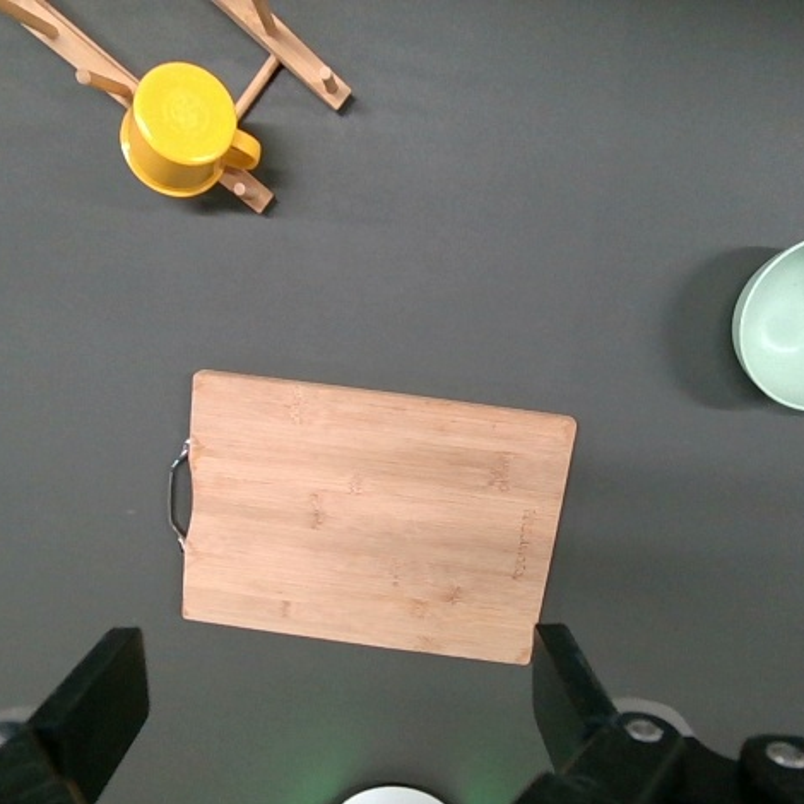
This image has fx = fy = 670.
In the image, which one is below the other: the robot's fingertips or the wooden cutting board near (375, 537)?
the robot's fingertips

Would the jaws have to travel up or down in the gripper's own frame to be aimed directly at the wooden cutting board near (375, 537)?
down

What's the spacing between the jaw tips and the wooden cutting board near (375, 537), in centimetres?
43.1

